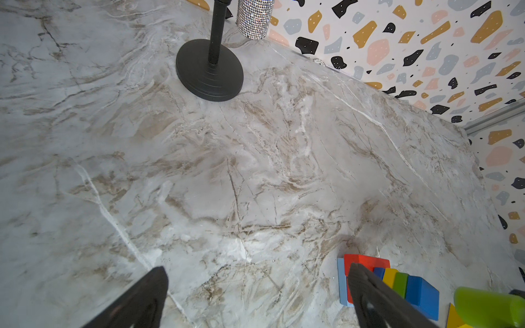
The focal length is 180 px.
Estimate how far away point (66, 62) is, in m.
0.251
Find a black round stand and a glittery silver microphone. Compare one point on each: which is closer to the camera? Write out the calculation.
Black round stand: at (210, 74), depth ≈ 30.7 cm
Glittery silver microphone: at (248, 22), depth ≈ 21.7 cm
Depths: 21.7 < 30.7
Closer: glittery silver microphone
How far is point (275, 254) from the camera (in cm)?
26.8
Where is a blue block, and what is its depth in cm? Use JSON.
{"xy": [422, 296], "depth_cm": 20.3}
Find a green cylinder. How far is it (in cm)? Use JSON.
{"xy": [473, 306], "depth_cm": 16.3}
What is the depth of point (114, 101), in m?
0.257
